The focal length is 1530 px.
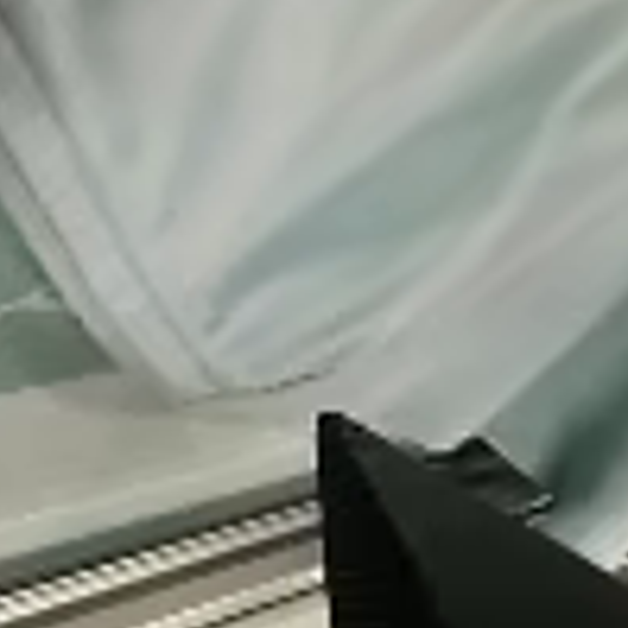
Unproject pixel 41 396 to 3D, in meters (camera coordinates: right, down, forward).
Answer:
(-0.043, 0.013, 0.237)

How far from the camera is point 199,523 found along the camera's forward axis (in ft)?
1.042

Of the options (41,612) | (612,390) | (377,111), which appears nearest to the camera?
(377,111)

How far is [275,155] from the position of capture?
0.226 meters

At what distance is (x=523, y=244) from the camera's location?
0.298m

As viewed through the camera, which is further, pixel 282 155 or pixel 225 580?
pixel 225 580

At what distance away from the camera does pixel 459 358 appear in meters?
0.327

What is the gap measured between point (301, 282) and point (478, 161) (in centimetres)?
3.7

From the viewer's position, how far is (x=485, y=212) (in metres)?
0.275

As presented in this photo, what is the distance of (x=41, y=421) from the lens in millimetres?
243

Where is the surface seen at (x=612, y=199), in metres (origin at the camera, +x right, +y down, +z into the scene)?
(0.058, -0.023, 0.308)

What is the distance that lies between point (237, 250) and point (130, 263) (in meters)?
0.027

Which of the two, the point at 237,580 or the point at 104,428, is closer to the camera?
the point at 104,428

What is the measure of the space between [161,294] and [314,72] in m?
0.043

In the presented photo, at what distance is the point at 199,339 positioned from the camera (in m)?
0.252

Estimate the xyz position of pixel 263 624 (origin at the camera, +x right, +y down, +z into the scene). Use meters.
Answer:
(-0.013, 0.076, 0.378)

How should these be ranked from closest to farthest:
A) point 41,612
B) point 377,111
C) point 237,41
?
point 237,41 → point 377,111 → point 41,612

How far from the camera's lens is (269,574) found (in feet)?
1.159

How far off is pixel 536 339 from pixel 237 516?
78 millimetres

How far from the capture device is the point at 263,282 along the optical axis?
9.97 inches

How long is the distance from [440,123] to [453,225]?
0.030 m

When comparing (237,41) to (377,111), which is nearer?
(237,41)
